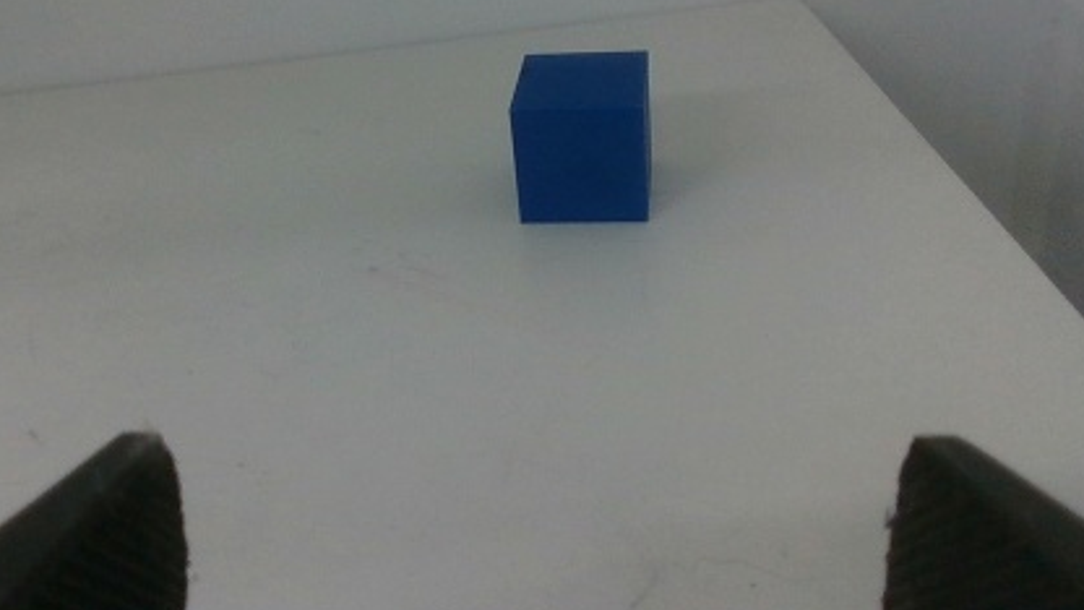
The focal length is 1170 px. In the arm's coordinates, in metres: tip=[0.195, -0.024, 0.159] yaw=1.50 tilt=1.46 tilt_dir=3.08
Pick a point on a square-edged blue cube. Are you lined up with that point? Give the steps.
Square-edged blue cube: at (582, 136)
Where the gripper would land if it went straight down: below the picture
Error right in the picture ≈ 0.023 m
Error up in the picture ≈ 0.306 m
Picture right, in the arm's axes = (cos(yaw), sin(yaw)) = (cos(1.50), sin(1.50)) = (0.071, 0.997)
Picture up, in the arm's axes = (-sin(yaw), cos(yaw)) = (-0.997, 0.071)
Move = error right × picture right + error up × picture up = 0.023 × (0.071, 0.997) + 0.306 × (-0.997, 0.071) = (-0.303, 0.045) m
Goal = tip + move = (0.195, -0.024) + (-0.303, 0.045) = (-0.108, 0.021) m
Length of the move = √((-0.303)² + 0.045²) = 0.306 m
Lined up (within 0.02 m)? 0.306 ≥ 0.02, so no
